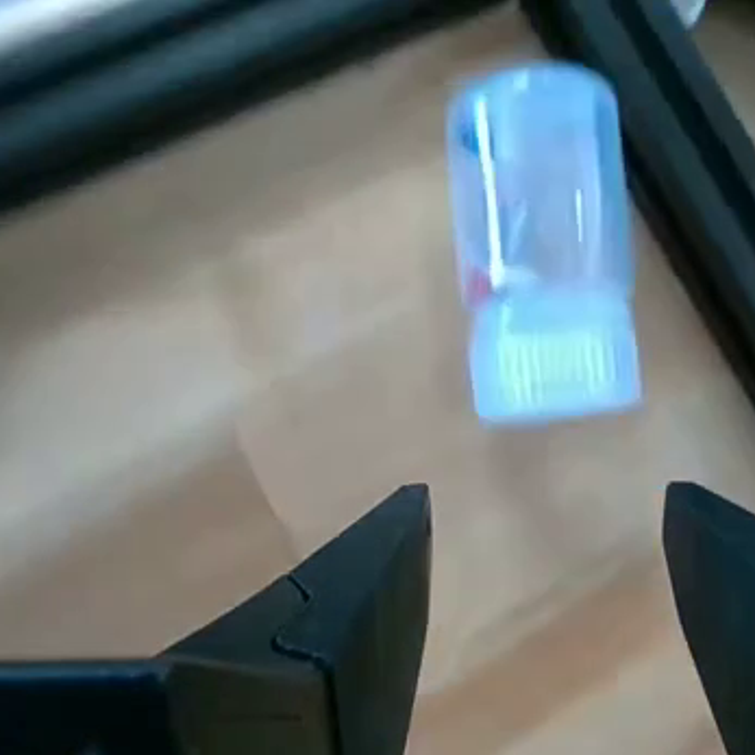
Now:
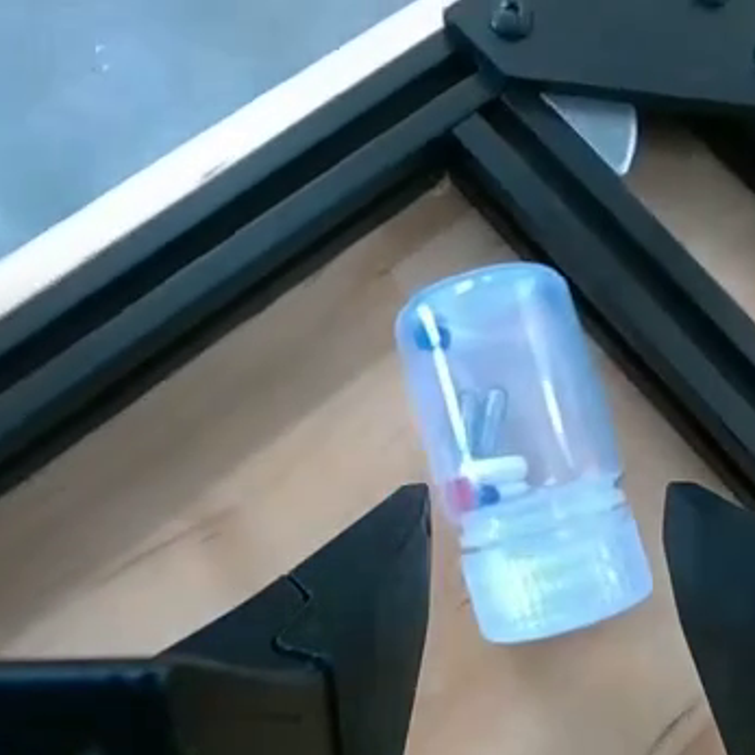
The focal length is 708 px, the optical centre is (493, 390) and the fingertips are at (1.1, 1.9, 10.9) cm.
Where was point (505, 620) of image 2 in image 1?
[502, 398]
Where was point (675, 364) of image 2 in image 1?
[705, 217]
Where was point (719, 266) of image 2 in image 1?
out of view
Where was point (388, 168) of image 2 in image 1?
out of view
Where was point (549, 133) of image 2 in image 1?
out of view
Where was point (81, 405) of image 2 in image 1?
[122, 139]
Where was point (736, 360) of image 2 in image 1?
out of view
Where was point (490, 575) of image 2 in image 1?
[494, 352]
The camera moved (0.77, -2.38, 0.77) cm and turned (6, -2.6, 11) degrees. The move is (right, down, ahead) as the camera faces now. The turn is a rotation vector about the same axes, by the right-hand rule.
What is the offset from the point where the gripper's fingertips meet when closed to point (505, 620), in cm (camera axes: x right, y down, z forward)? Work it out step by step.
Match in image 1: (502, 398)
Lens distortion: small
Without the rotation = (502, 398) rotated by (-6, 2.6, -11) degrees = (543, 467)
Parallax in y = 467 − 620 = -153 px
Pixels from centre = 467 − 390 = 77 px
Depth = (focal length × move down − pixels from centre × move ahead) ÷ parallax = (708 × (-2.38) − 77 × 0.77) ÷ (-153) = (-1685.04 − 59.29) ÷ (-153) = -1744.33 ÷ (-153) = 11.4 cm
Right of the camera = (x − centre x) × depth ÷ focal length = (505 − 493) × 11.4 ÷ 708 = 0.2 cm
Down from the camera = (y − centre y) × depth ÷ focal length = (620 − 390) × 11.4 ÷ 708 = 3.7 cm
From the fingertips = (right, down, depth) − fingertips = (0.2, 3.7, 11.4) − (1.1, 1.9, 10.9) = (-0.9, 1.8, 0.5) cm
If I closed now, would that point be between the fingertips? no
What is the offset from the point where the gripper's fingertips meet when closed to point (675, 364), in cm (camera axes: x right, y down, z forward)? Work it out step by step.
Match in image 1: (705, 217)
Lens distortion: small
Without the rotation = (705, 217) rotated by (-6, 2.6, -11) degrees = (705, 252)
Parallax in y = 252 − 364 = -112 px
Pixels from centre = 252 − 390 = -138 px
Depth = (focal length × move down − pixels from centre × move ahead) ÷ parallax = (708 × (-2.38) − (-138) × 0.77) ÷ (-112) = (-1685.04 − (-106.26)) ÷ (-112) = -1578.78 ÷ (-112) = 14.1 cm
Right of the camera = (x − centre x) × depth ÷ focal length = (675 − 493) × 14.1 ÷ 708 = 3.6 cm
Down from the camera = (y − centre y) × depth ÷ focal length = (364 − 390) × 14.1 ÷ 708 = -0.5 cm
From the fingertips = (right, down, depth) − fingertips = (3.6, -0.5, 14.1) − (1.1, 1.9, 10.9) = (2.5, -2.4, 3.2) cm
If I closed now, would that point be between the fingertips? no
